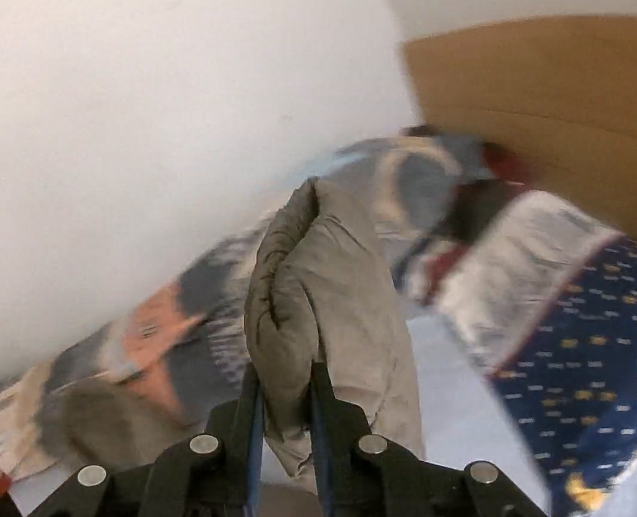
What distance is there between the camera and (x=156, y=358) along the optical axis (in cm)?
68.9

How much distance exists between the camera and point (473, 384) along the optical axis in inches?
19.02

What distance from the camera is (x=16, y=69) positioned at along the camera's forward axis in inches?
26.56

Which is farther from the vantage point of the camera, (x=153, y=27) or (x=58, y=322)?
(x=58, y=322)

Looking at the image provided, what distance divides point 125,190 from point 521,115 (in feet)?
3.33

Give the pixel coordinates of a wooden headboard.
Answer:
(584, 104)

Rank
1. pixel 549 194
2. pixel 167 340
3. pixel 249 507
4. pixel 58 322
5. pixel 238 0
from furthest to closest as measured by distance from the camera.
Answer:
pixel 58 322 > pixel 238 0 > pixel 167 340 > pixel 549 194 > pixel 249 507

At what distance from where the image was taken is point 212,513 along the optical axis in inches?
2.43

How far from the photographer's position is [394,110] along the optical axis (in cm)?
104.2

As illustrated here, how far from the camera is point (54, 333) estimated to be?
100.6cm

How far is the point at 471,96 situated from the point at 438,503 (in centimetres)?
91.3

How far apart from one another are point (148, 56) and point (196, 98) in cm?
18.8

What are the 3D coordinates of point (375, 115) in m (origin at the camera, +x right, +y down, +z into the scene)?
(0.175, -0.427, 1.033)

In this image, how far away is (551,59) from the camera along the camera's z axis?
19.17 inches

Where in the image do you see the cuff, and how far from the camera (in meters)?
(286, 236), 0.138 meters

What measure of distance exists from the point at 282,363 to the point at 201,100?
950 millimetres

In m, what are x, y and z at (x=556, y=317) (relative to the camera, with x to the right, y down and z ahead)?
(0.319, 0.073, 0.409)

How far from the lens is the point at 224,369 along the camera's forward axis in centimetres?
62.2

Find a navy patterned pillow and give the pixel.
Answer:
(602,343)

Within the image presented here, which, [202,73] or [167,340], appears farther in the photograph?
[202,73]
